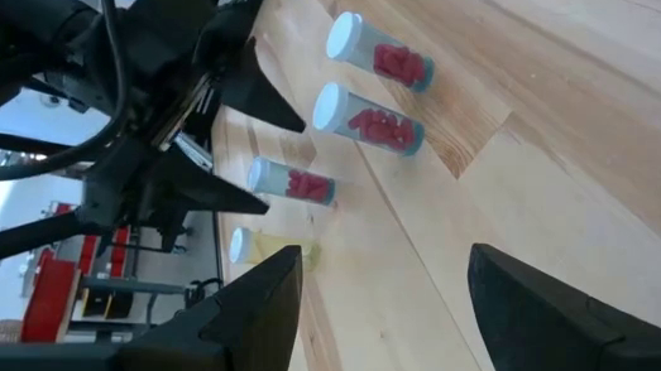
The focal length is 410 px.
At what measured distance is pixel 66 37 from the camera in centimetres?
24.4

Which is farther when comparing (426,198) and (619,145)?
(426,198)

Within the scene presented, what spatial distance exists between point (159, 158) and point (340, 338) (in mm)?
156

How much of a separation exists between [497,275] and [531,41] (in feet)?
0.461

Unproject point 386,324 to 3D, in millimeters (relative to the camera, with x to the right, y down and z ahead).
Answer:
(31, 78, 226)

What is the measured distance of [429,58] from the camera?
0.245 meters

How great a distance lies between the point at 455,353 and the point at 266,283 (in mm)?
134

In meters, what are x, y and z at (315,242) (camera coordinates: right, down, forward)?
(-0.011, 0.045, 0.320)

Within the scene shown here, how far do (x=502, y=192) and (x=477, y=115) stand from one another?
0.045 meters

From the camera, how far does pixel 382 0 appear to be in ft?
1.023

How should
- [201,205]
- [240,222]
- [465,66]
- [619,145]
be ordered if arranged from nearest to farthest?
1. [619,145]
2. [465,66]
3. [201,205]
4. [240,222]

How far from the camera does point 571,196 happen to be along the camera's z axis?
0.492 feet

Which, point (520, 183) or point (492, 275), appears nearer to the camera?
point (492, 275)

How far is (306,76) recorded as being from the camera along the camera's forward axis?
0.413 m

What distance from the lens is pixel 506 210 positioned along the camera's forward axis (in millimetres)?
174

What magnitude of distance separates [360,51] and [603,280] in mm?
151

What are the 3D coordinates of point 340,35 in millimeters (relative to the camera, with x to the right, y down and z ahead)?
(6, -79, 217)

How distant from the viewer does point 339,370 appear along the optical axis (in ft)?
0.838

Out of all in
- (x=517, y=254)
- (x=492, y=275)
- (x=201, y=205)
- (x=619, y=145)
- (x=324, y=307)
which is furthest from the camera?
(x=324, y=307)

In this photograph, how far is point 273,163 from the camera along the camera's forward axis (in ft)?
0.945

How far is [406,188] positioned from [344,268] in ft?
0.245

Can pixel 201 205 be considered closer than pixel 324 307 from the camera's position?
Yes

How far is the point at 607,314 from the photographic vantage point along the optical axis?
0.064 metres
